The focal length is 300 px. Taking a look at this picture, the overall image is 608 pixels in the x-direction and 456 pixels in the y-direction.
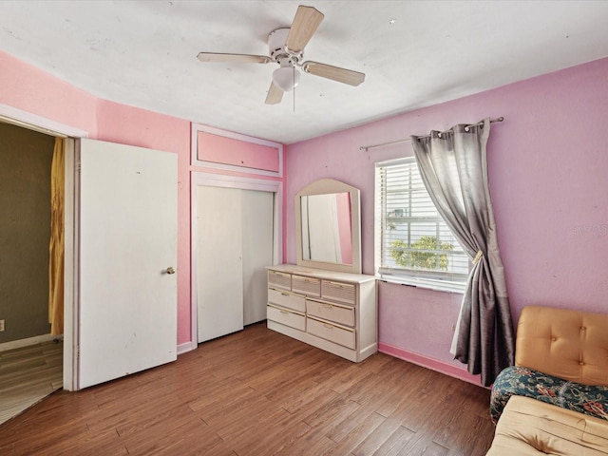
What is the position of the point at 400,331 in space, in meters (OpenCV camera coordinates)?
(1.00, 1.07, 3.09)

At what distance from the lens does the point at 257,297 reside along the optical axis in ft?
13.8

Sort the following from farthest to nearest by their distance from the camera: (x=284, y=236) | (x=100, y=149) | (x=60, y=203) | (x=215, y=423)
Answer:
(x=284, y=236) → (x=60, y=203) → (x=100, y=149) → (x=215, y=423)

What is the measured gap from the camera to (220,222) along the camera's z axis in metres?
3.70

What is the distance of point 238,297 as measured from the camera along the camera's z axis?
12.7ft

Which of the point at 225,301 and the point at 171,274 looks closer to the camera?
the point at 171,274

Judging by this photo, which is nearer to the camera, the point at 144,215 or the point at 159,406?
the point at 159,406

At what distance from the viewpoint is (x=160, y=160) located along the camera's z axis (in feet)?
9.48

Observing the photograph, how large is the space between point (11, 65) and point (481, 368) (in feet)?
13.3

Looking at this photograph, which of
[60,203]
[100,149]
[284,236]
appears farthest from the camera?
[284,236]

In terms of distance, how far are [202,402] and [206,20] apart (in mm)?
2633

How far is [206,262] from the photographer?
11.7 ft

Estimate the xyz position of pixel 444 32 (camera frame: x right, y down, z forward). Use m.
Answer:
(0.83, -1.15, 1.75)

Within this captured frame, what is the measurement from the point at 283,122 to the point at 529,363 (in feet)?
9.97

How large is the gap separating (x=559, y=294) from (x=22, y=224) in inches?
204

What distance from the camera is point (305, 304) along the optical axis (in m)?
3.48

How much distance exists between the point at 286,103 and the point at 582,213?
2.49 metres

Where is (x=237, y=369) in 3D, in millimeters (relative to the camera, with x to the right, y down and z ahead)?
(-641, 1369, 2877)

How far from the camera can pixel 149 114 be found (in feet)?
9.82

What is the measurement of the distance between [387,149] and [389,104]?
51 cm

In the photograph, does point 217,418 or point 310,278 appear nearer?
point 217,418

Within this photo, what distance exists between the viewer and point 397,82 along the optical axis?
238cm

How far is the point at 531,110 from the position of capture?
2299 millimetres
